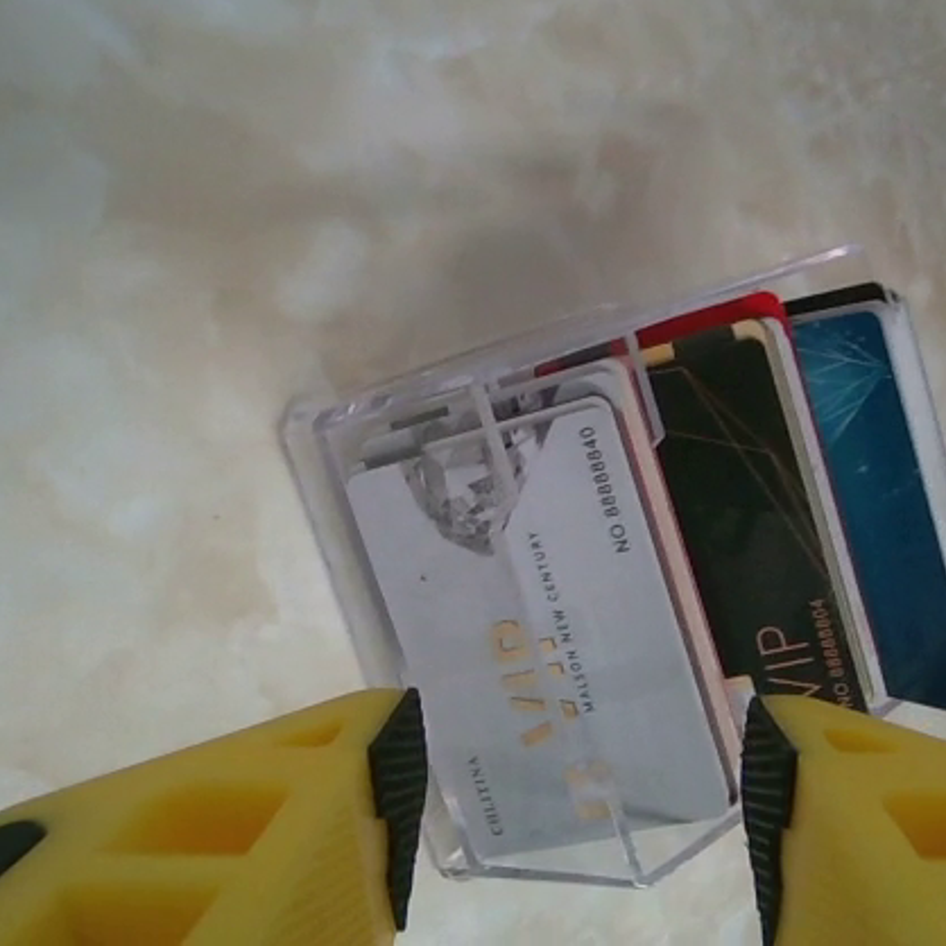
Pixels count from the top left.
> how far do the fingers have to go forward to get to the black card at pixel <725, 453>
3.5 inches
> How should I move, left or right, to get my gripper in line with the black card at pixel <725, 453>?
right
